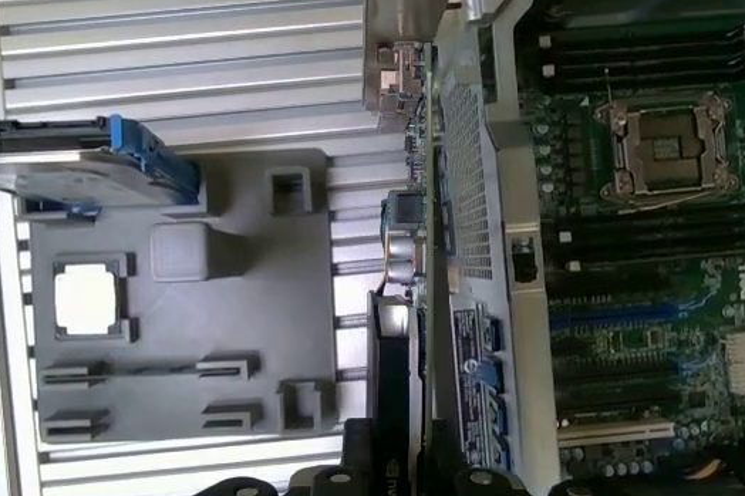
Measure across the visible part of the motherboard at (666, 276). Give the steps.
True size ≈ 31.8 cm
Edges: (666, 23), (666, 472)
Size in the image = 472 - 23 = 449 px
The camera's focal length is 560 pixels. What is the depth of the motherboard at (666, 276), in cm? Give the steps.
Distance = focal length × true size / size in the image = 560 × 31.8 / 449 = 39.7 cm
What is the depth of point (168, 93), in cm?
41.5
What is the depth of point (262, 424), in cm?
40.4
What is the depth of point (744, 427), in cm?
40.2
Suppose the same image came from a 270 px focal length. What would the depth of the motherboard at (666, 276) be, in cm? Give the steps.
Distance = focal length × true size / size in the image = 270 × 31.8 / 449 = 19.1 cm
